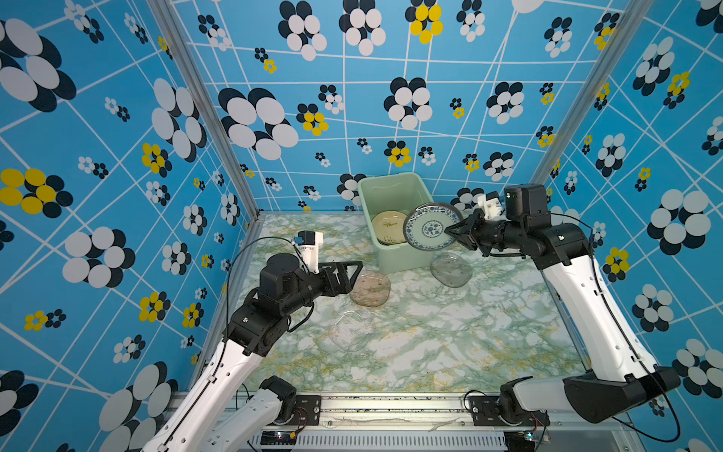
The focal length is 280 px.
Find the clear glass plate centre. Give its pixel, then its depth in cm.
(353, 330), 89.8 cm
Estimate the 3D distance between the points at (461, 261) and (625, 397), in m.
0.69
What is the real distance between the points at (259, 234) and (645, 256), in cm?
125.3
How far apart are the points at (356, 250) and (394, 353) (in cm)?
41.4
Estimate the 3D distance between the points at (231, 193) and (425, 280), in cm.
81.5
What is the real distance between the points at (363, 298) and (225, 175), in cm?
69.5
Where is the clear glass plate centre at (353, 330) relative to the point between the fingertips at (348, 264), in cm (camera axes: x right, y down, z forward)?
-0.3, 23.6, 22.7
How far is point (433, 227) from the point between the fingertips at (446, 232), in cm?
3.6
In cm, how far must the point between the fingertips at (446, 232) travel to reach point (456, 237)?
5.9
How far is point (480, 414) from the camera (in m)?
0.74
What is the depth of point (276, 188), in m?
1.18
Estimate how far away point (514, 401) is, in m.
0.65
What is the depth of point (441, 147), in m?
1.03
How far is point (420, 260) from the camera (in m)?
1.02
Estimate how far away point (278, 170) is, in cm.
110.0
